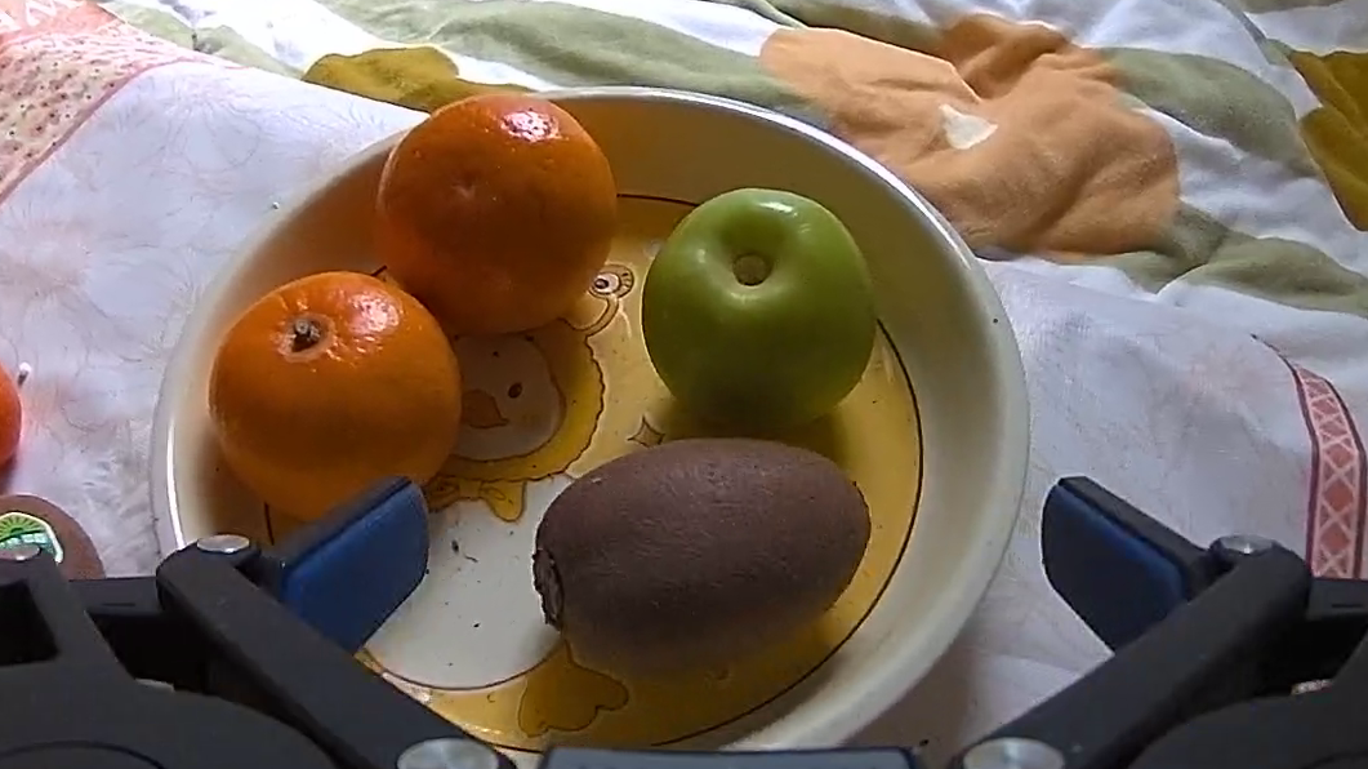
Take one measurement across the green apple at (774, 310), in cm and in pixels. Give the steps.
Actual span ≈ 5.1 cm
Opposite edges: (642, 310), (874, 310)
Span in pixels = 874 - 642 = 232 px
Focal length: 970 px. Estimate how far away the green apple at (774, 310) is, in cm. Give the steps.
Depth = focal length * actual span / span in pixels = 970 * 5.1 / 232 = 21.3 cm
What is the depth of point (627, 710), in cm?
18.2
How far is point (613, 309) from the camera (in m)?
0.260
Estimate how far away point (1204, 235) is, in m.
0.539
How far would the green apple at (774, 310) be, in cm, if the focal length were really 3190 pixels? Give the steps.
Depth = focal length * actual span / span in pixels = 3190 * 5.1 / 232 = 70.1 cm
